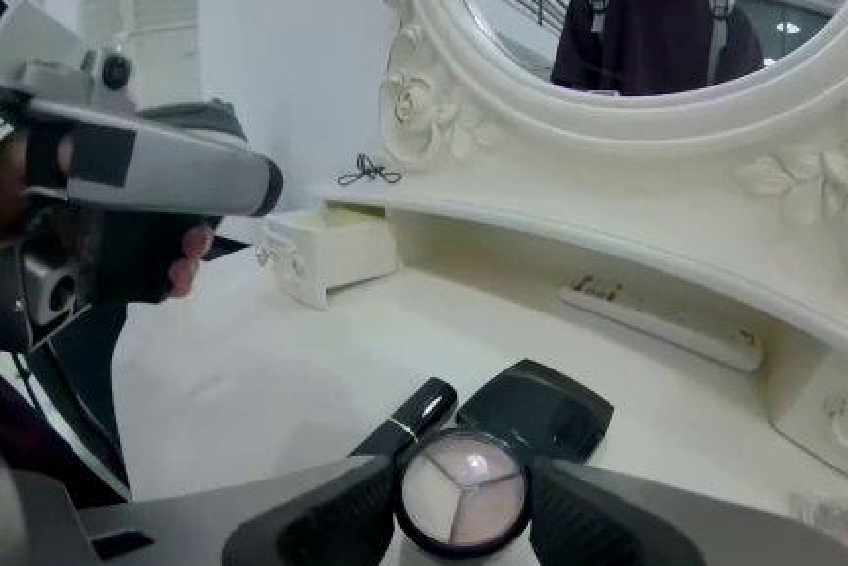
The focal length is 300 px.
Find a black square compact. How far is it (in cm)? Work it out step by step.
Location: (536, 407)
Edge pixels: (482, 387), (604, 437)
Span in the image = √((604 − 482)² + (437 − 387)²) = 132 px
Actual span ≈ 6.9 cm
Depth = focal length × actual span / span in the image = 300 × 6.9 / 132 = 15.7 cm
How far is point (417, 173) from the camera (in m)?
0.398
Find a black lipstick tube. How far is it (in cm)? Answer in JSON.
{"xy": [407, 415], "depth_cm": 14.5}
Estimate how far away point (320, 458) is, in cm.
14.4
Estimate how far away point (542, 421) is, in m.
0.144
